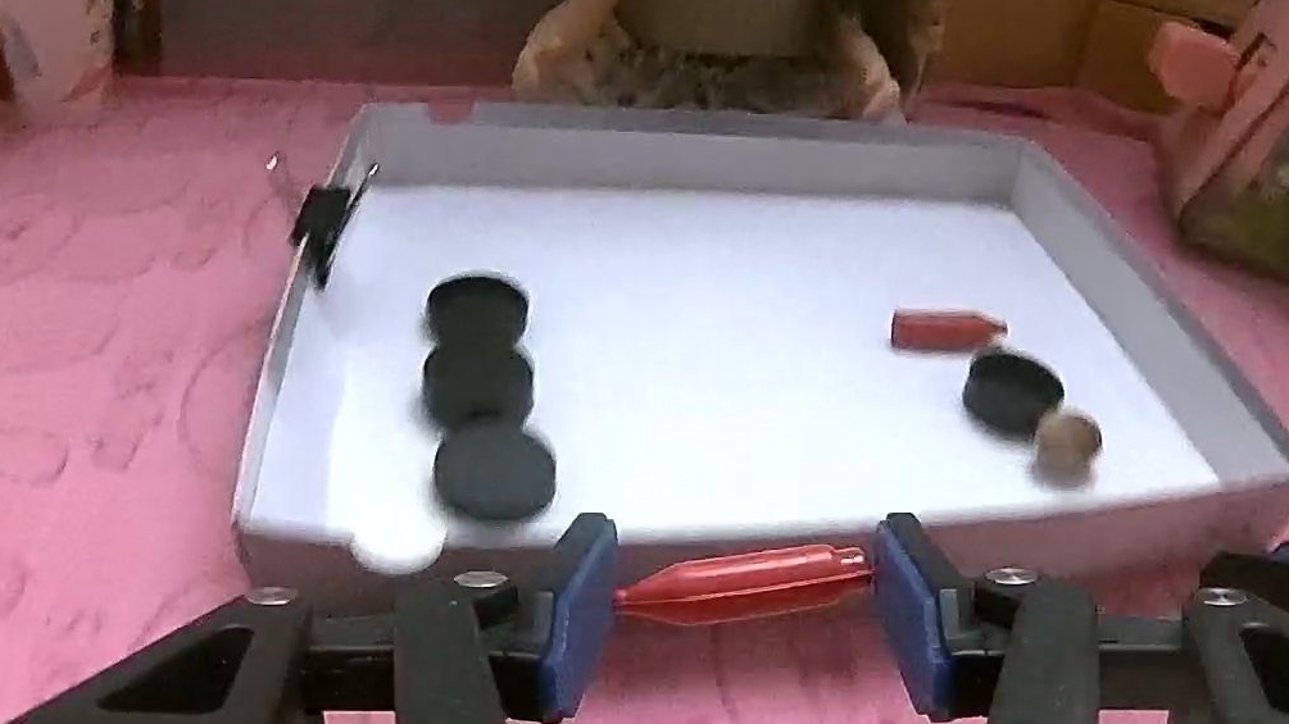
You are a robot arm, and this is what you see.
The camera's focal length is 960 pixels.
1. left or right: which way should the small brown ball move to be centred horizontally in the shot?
Left.
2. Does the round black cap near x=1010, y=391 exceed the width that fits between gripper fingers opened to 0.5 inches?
Yep.
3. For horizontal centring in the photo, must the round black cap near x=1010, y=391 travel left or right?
Left.
